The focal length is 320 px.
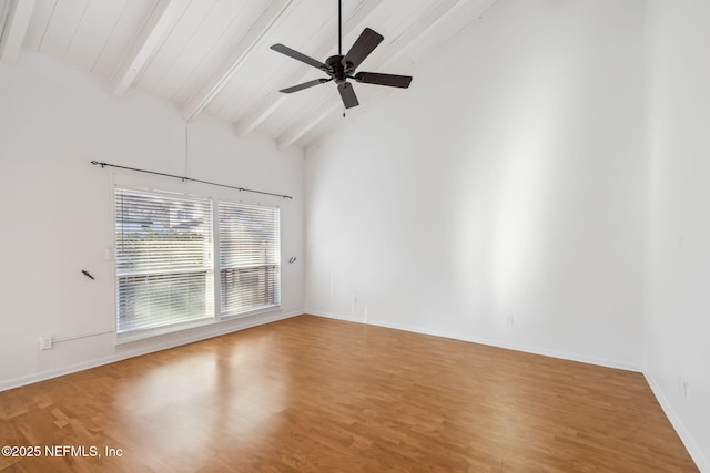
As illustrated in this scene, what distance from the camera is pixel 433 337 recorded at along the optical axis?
4.72 m

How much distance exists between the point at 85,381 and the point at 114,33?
138 inches

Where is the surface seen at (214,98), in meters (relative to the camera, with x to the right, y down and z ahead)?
(-1.95, -1.93, 4.46)

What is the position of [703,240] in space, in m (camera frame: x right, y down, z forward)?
(2.13, 0.03, 1.96)

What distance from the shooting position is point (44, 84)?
328 cm

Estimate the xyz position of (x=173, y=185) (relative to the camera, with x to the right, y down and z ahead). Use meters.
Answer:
(-2.44, -0.69, 4.32)

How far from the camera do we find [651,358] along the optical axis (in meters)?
3.13

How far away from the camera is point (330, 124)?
228 inches

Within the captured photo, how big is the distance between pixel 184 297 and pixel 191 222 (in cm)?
106

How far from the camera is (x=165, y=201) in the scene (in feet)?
14.0

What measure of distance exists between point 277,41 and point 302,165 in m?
2.71

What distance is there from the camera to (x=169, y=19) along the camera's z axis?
3012 millimetres

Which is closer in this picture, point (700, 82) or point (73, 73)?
point (700, 82)

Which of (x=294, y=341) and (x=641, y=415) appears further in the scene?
(x=294, y=341)

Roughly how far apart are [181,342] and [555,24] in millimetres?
6328

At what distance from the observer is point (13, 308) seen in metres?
3.08

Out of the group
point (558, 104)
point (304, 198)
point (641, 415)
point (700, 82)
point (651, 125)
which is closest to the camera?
point (700, 82)

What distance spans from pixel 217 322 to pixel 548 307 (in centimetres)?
456

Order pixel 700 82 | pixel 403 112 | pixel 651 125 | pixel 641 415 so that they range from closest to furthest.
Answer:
1. pixel 700 82
2. pixel 641 415
3. pixel 651 125
4. pixel 403 112

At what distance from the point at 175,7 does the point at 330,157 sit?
11.0 ft

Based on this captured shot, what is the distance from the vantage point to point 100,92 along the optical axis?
3666 mm

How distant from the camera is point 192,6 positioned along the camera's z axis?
10.3 feet

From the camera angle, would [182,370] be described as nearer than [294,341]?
Yes
